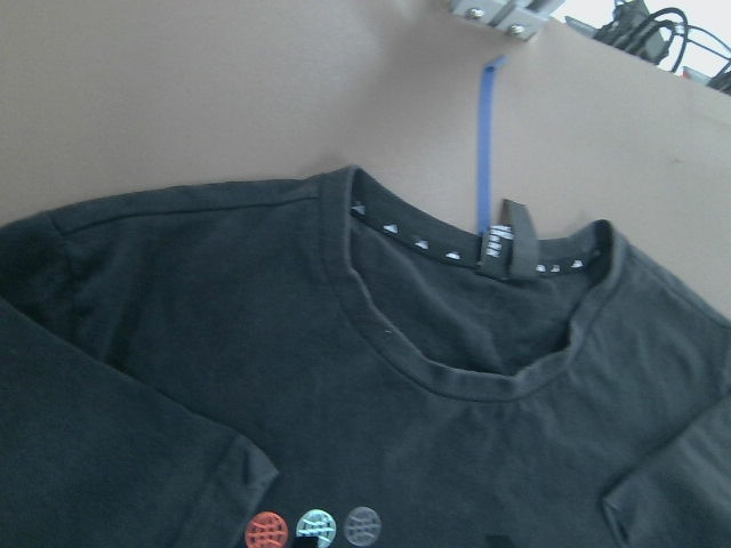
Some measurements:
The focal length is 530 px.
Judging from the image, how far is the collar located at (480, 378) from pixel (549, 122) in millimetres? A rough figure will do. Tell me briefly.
Around 187 mm, point to point.
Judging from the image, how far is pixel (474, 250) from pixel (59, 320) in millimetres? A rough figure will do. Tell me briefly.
Around 213 mm, point to point.
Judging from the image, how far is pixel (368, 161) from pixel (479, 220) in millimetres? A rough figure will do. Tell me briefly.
Around 78 mm, point to point.
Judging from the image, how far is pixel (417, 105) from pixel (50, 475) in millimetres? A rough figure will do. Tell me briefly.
Around 261 mm, point to point.
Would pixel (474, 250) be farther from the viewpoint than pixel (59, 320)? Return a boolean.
True
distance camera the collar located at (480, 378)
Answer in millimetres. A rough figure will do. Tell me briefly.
Roughly 288 mm from the viewpoint.
